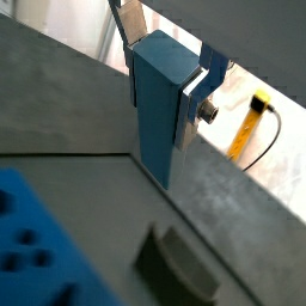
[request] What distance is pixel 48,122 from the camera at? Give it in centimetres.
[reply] That's 41.1 cm.
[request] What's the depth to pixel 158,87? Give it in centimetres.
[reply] Close to 12.1 cm.
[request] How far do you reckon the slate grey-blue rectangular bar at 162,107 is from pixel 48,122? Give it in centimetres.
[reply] About 36.7 cm, straight-line.
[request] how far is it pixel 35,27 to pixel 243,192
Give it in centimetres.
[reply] Approximately 67.7 cm.
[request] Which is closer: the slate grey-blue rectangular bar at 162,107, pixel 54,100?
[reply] Closer: the slate grey-blue rectangular bar at 162,107
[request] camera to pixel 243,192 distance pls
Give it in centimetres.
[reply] Its depth is about 52.1 cm.
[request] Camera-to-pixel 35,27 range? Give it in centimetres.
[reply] It's roughly 51.8 cm from the lens.
